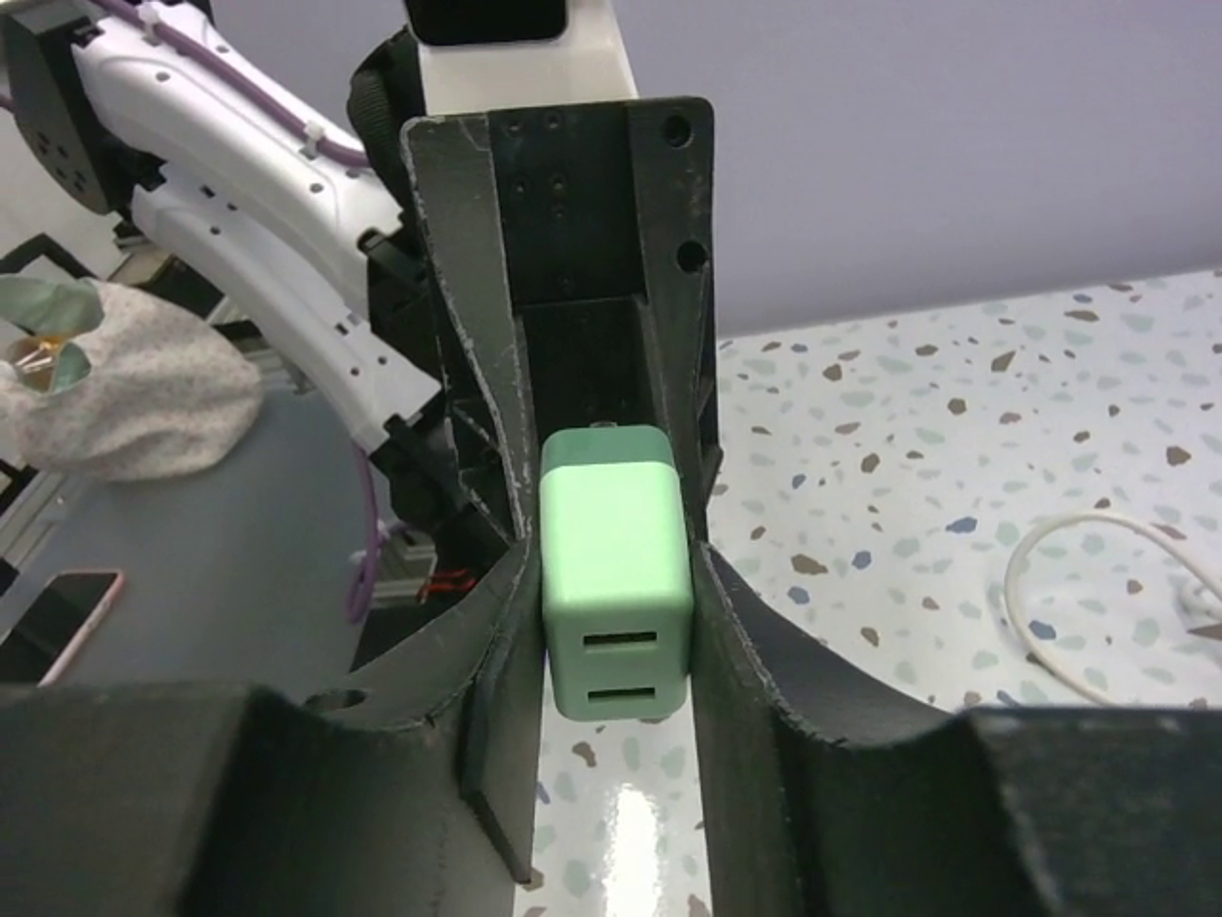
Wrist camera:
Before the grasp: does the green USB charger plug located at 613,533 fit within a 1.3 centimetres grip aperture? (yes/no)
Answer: No
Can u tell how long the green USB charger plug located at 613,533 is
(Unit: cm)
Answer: 5 centimetres
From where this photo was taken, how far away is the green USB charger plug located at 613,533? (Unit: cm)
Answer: 13 centimetres
